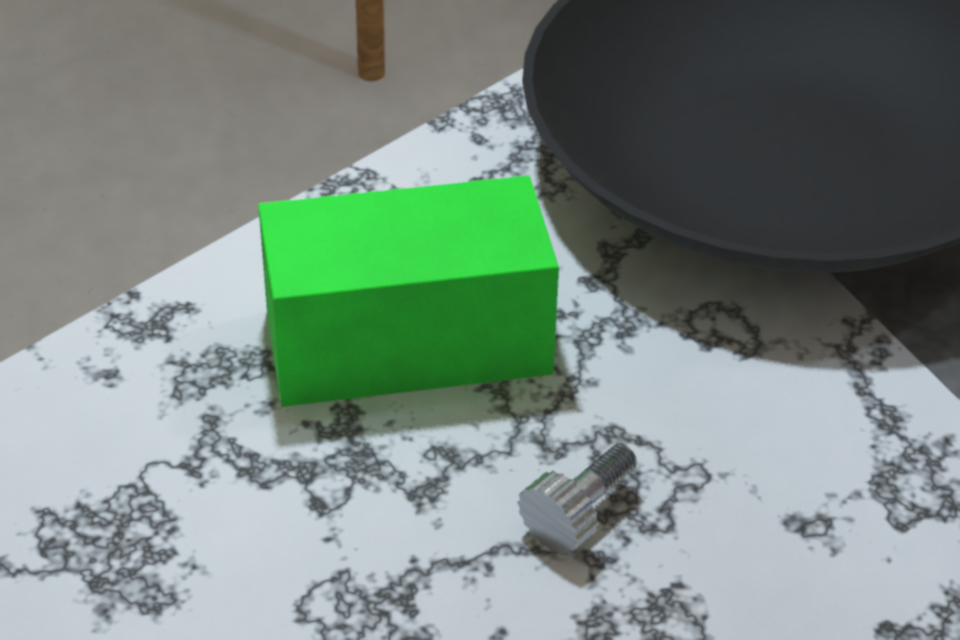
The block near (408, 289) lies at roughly 49.7 cm from the camera.
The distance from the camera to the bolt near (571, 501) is 47.1 cm.
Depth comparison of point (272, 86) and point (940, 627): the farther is point (272, 86).
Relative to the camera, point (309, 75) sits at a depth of 202.5 cm.
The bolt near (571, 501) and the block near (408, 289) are 6.9 cm apart.
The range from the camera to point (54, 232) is 184.0 cm.
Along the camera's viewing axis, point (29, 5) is 210.8 cm out.
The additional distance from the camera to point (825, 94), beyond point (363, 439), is 10.4 cm.
